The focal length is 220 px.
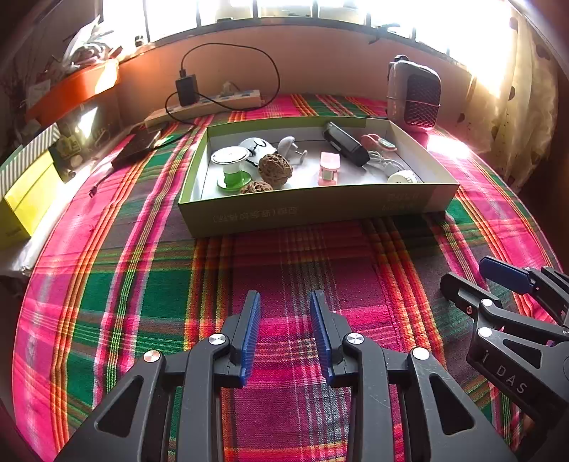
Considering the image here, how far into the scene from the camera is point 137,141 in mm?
290

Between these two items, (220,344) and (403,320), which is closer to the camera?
(220,344)

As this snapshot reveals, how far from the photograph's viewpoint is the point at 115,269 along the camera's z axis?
0.469ft

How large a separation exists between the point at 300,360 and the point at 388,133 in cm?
28.9

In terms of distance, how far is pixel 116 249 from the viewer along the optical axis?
0.156m

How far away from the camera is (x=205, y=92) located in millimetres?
431

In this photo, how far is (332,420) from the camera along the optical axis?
0.083m

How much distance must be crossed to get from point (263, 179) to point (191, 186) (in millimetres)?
65

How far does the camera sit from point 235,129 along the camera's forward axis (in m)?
0.231

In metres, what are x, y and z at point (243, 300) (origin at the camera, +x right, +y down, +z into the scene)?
(-0.025, 0.036, 0.130)

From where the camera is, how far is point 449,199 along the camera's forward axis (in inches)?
6.52

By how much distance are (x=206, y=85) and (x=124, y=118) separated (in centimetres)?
25.2

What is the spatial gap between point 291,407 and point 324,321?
52 millimetres

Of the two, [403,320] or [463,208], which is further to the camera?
[463,208]

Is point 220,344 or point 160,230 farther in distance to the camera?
point 160,230

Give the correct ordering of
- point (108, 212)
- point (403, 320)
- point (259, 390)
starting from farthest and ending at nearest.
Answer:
1. point (108, 212)
2. point (403, 320)
3. point (259, 390)

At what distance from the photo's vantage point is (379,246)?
0.154m

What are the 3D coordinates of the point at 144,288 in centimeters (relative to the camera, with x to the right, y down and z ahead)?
(-10.2, 3.4, 13.3)

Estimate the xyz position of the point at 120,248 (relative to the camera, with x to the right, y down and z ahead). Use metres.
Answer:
(-0.147, 0.006, 0.157)

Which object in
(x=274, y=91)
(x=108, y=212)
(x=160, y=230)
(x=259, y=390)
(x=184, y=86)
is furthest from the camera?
(x=274, y=91)

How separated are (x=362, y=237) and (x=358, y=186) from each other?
1.57 inches

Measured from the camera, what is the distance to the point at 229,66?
392 millimetres

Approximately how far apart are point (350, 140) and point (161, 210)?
0.204 metres
